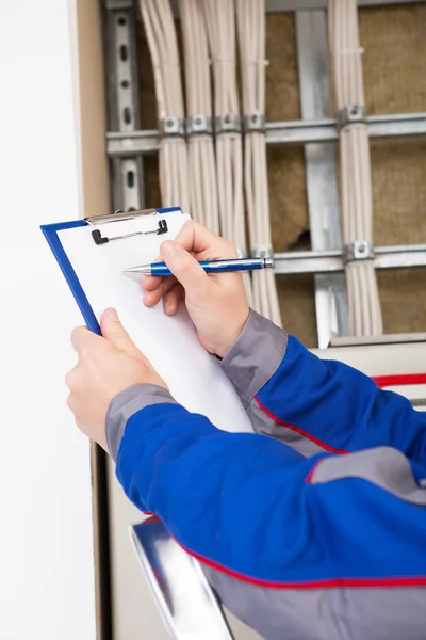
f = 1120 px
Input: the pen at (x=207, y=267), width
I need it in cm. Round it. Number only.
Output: 1
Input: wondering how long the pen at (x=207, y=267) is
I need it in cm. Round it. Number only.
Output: 14
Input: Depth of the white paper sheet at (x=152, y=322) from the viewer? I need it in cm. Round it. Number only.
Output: 107
